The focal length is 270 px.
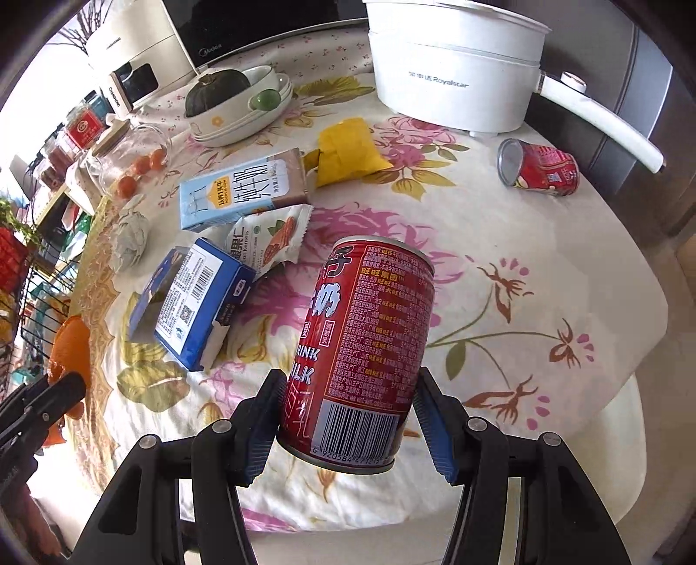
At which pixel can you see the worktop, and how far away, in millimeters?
[522,270], 180 millimeters

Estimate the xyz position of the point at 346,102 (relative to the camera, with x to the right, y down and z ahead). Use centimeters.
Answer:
(-0.6, -30.1, 31.3)

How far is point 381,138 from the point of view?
10.46 inches

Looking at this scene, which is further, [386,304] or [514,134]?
[514,134]

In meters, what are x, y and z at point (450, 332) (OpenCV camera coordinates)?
(0.067, 0.018, 0.170)

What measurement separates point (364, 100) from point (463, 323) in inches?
13.86

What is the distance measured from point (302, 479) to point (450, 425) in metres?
0.123

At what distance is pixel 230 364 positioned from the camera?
18.9 centimetres

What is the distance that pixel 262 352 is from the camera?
0.189 metres

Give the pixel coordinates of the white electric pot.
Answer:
(452, 65)

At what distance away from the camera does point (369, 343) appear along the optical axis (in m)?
0.087

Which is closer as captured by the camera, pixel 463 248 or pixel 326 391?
pixel 326 391

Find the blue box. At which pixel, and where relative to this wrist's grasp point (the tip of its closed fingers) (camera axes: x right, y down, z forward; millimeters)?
(198, 304), offset (-111, -37, 43)

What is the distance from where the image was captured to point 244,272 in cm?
17.8

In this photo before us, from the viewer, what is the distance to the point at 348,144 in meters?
0.233

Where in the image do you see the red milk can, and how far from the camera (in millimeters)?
(363, 343), 87 millimeters

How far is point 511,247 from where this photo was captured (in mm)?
189

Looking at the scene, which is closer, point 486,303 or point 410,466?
point 410,466

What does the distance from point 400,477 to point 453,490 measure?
36mm

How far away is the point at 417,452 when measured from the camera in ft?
0.467

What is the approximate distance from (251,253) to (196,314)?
7.0cm
